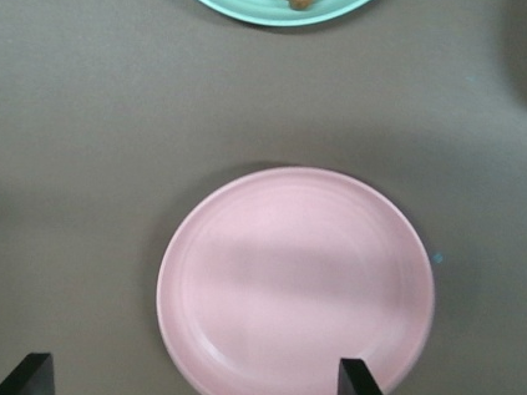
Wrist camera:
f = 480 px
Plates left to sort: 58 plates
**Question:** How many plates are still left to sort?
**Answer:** 58 plates

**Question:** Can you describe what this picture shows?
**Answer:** A pale pink plate sits on a grey-brown surface, with part of a mint green plate holding a small brown item at the top edge and two dark gripper fingers at the bottom.

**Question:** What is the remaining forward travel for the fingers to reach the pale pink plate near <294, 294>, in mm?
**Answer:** 206 mm

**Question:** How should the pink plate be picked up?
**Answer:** Grip it gently by the rim and keep it level as you lift.

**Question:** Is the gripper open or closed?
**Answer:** It's open.

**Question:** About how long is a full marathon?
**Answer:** About 42 kilometres

